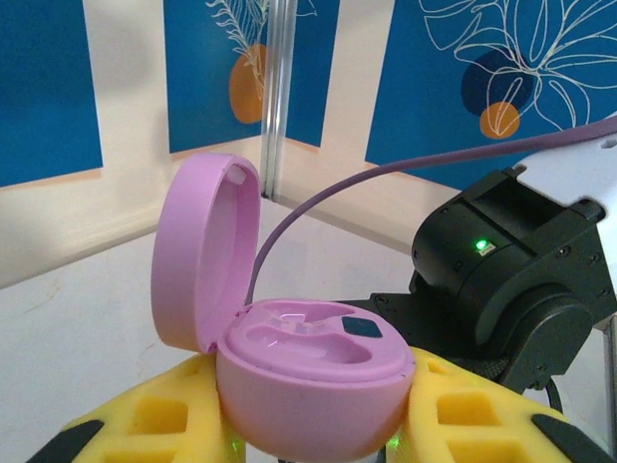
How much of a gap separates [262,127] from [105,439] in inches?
34.77

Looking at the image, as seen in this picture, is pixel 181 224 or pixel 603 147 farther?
pixel 603 147

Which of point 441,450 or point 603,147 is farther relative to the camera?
point 603,147

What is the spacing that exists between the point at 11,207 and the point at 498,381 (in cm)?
61.1

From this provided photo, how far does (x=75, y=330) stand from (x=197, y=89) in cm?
45.5

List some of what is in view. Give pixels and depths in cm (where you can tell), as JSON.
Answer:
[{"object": "lid", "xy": [205, 250]}, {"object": "pink charging case", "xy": [310, 385], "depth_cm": 6.3}]

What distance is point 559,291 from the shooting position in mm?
156

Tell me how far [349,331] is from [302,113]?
0.831 metres

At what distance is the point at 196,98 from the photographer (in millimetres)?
716

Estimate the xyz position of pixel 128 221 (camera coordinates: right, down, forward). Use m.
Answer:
(-0.316, -0.018, 0.685)

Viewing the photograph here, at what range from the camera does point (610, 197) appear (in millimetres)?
156

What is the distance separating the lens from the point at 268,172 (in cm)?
94.5

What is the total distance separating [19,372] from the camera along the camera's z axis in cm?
41.3

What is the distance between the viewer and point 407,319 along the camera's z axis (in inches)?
7.91

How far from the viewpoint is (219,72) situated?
73.9 cm

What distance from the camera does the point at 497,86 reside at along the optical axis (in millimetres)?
631

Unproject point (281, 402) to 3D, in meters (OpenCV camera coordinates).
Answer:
(-0.004, 0.028, 0.065)

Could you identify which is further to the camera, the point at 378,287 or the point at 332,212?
the point at 332,212
